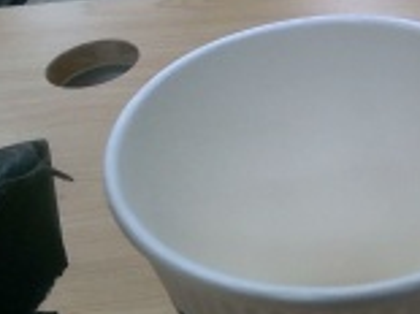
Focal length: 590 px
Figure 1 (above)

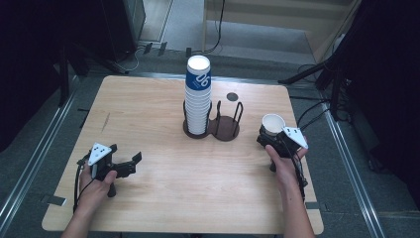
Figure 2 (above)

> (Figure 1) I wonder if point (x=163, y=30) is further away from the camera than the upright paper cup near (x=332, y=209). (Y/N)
Y.
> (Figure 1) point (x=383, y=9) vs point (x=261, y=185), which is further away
Point (x=383, y=9).
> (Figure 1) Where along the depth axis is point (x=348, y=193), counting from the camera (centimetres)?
Around 15.3 cm.
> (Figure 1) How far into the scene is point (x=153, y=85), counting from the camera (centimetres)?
Around 12.2 cm.
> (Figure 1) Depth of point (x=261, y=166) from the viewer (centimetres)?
Around 14.6 cm.
